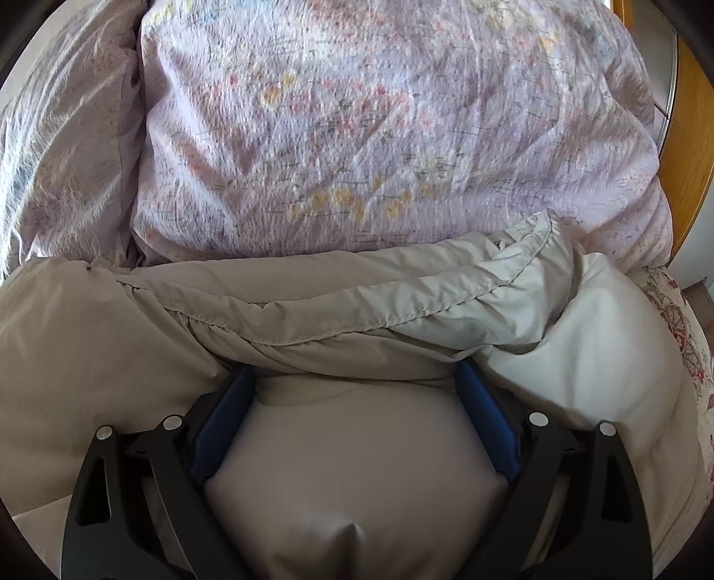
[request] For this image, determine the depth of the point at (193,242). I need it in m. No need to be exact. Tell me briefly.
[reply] The depth is 0.15m.
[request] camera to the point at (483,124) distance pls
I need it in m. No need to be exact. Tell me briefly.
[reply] The camera is 0.11m from the point at (483,124).
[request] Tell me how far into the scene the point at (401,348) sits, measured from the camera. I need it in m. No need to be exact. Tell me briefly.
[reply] It's about 0.10m away.
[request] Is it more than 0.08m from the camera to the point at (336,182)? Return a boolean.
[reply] true
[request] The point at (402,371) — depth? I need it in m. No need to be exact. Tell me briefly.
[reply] About 0.11m.
